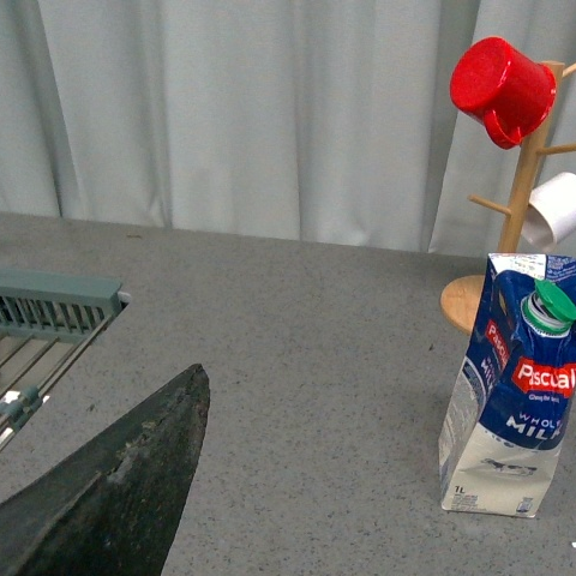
(1) from the fingertips, is the red cup under 600mm away
Yes or no?
Solution: yes
(2) Are the gripper fingertips closer than 310mm to the milk? Yes or no?
Solution: yes
